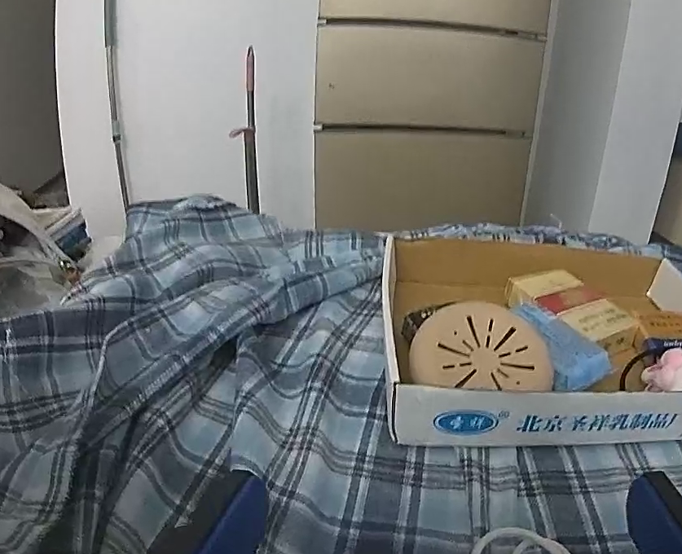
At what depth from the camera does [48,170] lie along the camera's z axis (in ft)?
10.305

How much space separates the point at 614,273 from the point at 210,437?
33.7 cm

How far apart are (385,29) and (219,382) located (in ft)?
3.142

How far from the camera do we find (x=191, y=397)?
0.272 m

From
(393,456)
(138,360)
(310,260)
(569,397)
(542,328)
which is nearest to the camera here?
(569,397)

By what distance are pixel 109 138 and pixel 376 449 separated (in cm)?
165.7

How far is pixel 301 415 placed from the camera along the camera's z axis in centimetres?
25.7

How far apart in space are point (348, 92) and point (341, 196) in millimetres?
250

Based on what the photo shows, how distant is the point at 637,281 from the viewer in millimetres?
377

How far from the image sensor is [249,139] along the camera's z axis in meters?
1.288

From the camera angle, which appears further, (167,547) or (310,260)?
(310,260)

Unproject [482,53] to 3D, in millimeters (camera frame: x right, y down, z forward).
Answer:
(296, -519, 1033)

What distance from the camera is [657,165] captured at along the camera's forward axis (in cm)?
123.2

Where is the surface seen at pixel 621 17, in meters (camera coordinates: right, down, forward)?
(0.706, -0.741, 1.077)

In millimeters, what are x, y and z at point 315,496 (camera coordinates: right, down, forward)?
(-14, 98, 212)

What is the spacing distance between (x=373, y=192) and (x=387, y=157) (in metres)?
0.091

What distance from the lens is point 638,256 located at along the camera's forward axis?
37.0cm

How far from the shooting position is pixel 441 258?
0.387 meters

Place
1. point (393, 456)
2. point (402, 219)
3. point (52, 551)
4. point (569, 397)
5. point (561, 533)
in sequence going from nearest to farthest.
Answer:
point (52, 551) < point (561, 533) < point (569, 397) < point (393, 456) < point (402, 219)

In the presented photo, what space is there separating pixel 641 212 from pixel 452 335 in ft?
4.410

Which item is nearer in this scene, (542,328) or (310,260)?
(542,328)

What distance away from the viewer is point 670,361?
245 mm

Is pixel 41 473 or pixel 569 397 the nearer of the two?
pixel 41 473
